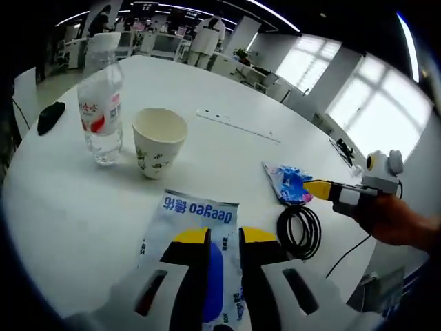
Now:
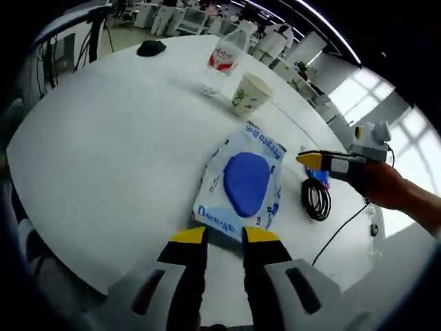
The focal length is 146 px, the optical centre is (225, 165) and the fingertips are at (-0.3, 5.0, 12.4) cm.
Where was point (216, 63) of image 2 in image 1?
[88, 125]
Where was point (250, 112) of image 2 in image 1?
[167, 166]
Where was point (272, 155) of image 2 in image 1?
[218, 222]
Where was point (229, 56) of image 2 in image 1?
[93, 109]
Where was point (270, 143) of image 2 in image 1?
[209, 209]
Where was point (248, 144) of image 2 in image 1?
[175, 230]
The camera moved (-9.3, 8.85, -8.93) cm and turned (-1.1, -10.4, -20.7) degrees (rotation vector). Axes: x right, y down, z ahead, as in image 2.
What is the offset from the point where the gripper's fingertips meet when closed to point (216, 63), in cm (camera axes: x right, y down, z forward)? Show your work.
In image 1: (88, 125)
Lens distortion: too large to triangulate
Depth ≈ 21.9 cm
Right of the camera ≈ -1.6 cm
Down from the camera ≈ -18.4 cm
Offset = (right, down, depth) − fingertips = (-1.6, -18.4, 21.9) − (-0.3, 5.0, 12.4) = (-1.3, -23.4, 9.5) cm
Between the fingers? no
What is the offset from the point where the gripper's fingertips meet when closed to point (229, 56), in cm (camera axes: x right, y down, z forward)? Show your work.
In image 1: (93, 109)
Lens distortion: too large to triangulate
Depth ≈ 20.4 cm
Right of the camera ≈ 0.7 cm
Down from the camera ≈ -18.9 cm
Offset = (right, down, depth) − fingertips = (0.7, -18.9, 20.4) − (-0.3, 5.0, 12.4) = (1.0, -23.9, 8.0) cm
Between the fingers? no
